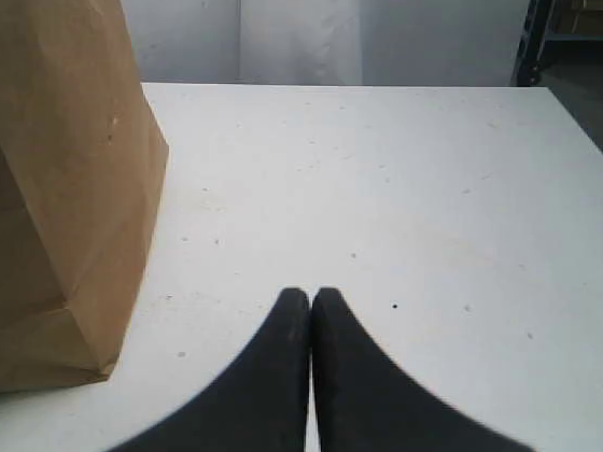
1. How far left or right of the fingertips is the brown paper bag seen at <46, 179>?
Left: 121 mm.
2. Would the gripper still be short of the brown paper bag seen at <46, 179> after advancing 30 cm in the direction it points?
No.
